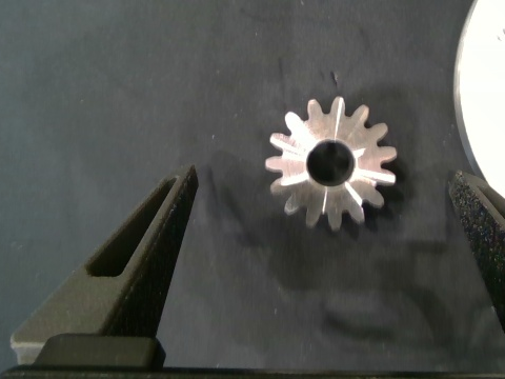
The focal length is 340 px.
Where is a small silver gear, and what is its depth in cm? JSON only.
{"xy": [334, 133], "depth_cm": 11.8}
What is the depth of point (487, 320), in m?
0.139
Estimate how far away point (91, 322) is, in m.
0.065
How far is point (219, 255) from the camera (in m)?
0.142
